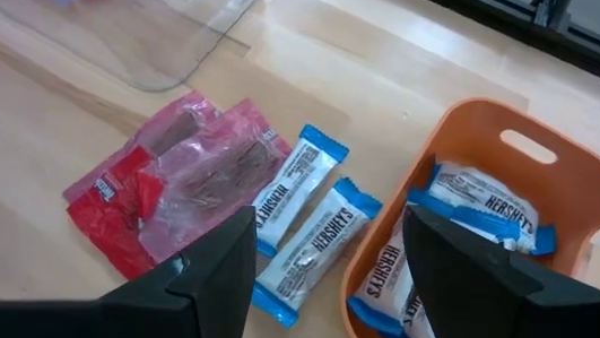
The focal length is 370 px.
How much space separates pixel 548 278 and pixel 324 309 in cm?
16.7

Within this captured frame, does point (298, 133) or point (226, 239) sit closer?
point (226, 239)

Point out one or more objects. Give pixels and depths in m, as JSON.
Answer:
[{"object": "orange bowl", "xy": [562, 182], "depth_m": 0.211}]

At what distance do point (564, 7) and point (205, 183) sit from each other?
294mm

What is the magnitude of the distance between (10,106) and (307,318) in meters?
0.254

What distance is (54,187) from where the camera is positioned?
0.793 feet

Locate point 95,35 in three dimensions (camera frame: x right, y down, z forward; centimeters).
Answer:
(-16.2, -10.6, 29.0)

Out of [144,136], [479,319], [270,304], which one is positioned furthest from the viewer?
[144,136]

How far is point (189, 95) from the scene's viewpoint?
0.882 ft

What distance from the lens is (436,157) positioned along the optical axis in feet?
0.786

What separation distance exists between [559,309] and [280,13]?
0.298 meters

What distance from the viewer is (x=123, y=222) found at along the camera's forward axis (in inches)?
8.89

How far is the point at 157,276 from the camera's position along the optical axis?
64 millimetres

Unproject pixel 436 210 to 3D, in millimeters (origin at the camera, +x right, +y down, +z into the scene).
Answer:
(82, 25, 221)

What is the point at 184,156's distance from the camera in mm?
240

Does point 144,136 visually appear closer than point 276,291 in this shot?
No

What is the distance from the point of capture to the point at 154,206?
224 mm

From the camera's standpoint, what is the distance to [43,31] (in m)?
0.291
